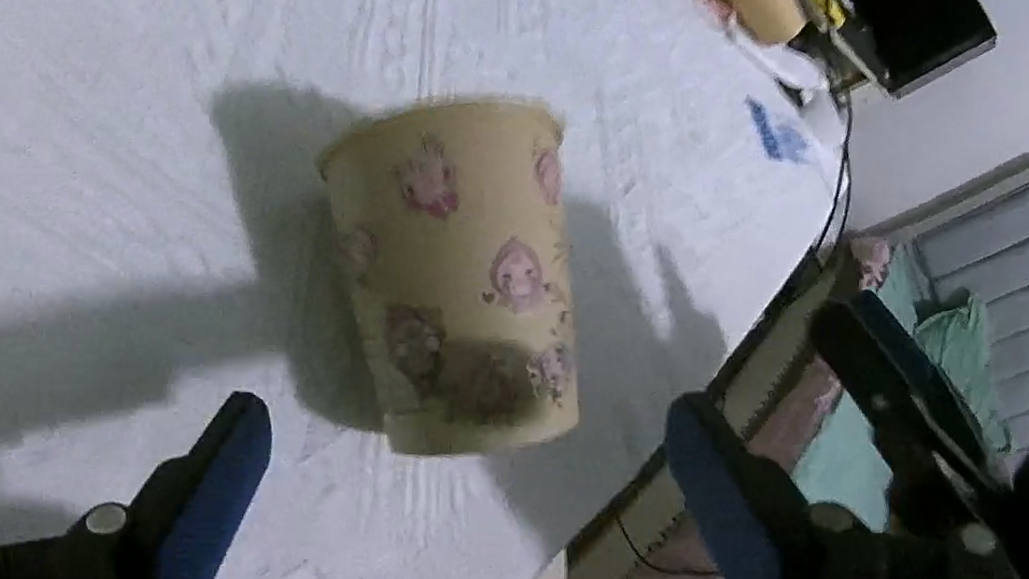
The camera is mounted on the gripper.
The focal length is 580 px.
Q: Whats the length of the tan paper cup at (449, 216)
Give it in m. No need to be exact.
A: about 0.08 m
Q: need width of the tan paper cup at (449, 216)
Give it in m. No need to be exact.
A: about 0.06 m
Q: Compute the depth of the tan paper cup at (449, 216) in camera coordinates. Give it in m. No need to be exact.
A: about 0.13 m
